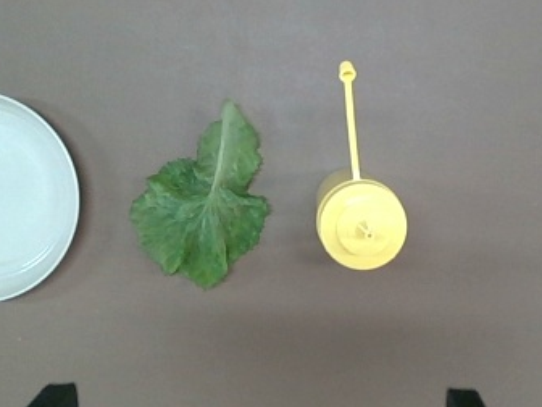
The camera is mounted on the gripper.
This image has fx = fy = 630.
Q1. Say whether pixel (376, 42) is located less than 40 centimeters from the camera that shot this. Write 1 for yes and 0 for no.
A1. 0

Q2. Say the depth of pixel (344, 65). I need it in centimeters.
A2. 57.0 centimeters.

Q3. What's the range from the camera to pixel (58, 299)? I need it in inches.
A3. 24.6 inches.

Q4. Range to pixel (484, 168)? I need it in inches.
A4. 22.9 inches.

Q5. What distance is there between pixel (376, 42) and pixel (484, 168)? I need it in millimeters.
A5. 158 millimeters.

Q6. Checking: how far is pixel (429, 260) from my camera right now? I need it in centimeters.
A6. 59.6 centimeters.

